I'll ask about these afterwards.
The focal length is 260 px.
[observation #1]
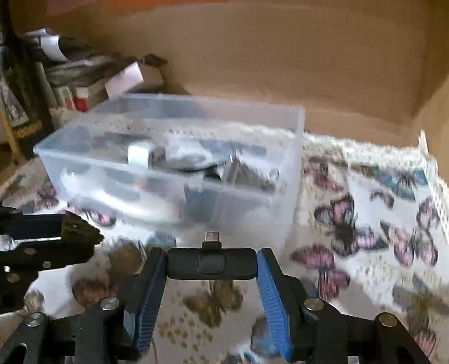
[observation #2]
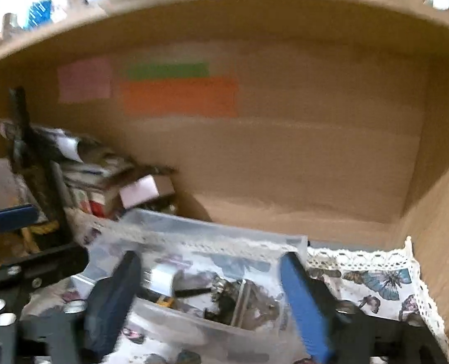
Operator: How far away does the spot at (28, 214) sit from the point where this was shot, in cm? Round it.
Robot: 16 centimeters
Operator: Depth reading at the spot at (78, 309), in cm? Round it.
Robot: 7 centimeters
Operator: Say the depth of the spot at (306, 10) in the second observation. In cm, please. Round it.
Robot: 18 centimeters
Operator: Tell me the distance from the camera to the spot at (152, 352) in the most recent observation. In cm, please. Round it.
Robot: 22 centimeters
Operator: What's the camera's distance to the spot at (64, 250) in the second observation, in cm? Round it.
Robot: 11 centimeters
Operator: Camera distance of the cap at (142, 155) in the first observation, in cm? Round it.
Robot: 27 centimeters
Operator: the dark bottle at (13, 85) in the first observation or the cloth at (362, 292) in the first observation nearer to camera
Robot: The cloth
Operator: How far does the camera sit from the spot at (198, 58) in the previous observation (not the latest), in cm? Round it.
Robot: 38 centimeters
